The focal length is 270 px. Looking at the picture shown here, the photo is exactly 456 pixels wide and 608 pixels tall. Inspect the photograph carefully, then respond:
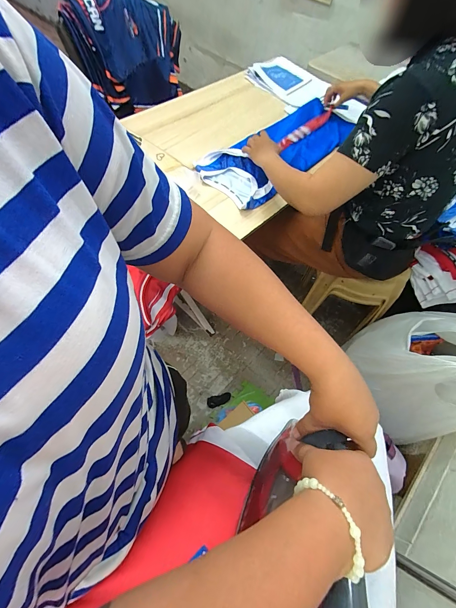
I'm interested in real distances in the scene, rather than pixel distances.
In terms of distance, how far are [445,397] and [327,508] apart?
0.74m

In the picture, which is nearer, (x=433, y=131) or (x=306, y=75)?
(x=433, y=131)

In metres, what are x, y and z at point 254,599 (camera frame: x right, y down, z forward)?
(0.016, 0.173, 0.154)

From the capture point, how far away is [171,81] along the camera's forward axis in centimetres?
128.2

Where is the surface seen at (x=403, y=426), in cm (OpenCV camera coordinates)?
(55.1, 38.4, 80.6)

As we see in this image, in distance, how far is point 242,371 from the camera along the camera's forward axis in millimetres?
1208

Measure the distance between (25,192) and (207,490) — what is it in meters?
0.39

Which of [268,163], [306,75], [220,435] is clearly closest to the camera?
[220,435]

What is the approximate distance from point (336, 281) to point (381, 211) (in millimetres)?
305

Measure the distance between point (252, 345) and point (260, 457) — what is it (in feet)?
2.85

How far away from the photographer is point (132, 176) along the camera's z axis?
0.21 meters

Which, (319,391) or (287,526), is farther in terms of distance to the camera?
(319,391)

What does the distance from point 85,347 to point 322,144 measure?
102.8 cm

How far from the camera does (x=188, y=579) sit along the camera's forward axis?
6.39 inches

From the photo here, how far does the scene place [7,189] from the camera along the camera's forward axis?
13.5 cm

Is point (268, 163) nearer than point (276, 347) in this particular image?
No

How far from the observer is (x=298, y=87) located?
1074mm

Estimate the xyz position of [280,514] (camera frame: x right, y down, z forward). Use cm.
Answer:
(4.0, 16.0, 19.9)

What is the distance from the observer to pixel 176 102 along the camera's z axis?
105.0 cm

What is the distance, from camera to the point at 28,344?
12.6 cm

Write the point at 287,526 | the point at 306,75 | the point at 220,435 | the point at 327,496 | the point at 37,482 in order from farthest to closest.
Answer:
the point at 306,75
the point at 220,435
the point at 327,496
the point at 287,526
the point at 37,482

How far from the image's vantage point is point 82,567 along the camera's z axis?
8.70 inches

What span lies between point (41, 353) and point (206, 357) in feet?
3.73
